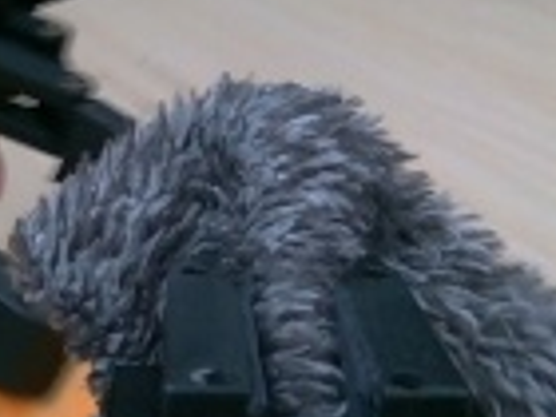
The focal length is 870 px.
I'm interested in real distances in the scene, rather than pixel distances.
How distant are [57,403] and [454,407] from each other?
3.56 inches

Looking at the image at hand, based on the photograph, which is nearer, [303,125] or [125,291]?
[125,291]

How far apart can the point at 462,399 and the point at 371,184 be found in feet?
0.166

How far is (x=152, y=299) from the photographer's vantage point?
0.335 ft

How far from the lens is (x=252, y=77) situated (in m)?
0.460

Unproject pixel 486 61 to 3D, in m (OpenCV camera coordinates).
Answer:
(0.105, -0.074, 0.458)

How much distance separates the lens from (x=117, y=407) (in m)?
0.078

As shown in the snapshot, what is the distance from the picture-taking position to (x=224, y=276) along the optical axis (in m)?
0.095

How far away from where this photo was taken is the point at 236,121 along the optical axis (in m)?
0.129

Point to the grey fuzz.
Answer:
(244, 176)

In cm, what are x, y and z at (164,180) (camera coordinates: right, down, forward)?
(-1.6, -0.4, 11.9)

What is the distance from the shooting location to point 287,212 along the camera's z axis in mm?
108

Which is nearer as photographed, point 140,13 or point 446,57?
point 446,57

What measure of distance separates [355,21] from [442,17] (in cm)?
4.9

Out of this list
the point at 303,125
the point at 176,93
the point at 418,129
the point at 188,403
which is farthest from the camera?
the point at 176,93

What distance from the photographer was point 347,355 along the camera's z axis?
0.084m

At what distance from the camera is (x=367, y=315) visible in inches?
3.39
